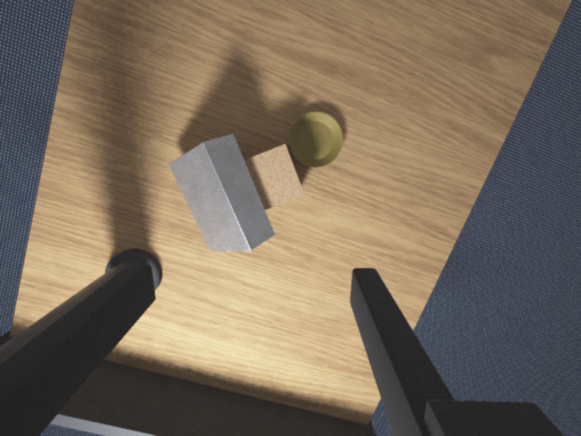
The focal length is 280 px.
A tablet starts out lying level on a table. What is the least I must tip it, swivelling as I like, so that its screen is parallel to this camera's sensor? 12°.
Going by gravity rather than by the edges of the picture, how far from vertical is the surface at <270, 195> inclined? 90°.
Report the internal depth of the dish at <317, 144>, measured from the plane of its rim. 12 millimetres.
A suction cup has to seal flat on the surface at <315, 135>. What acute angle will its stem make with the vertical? 0°.
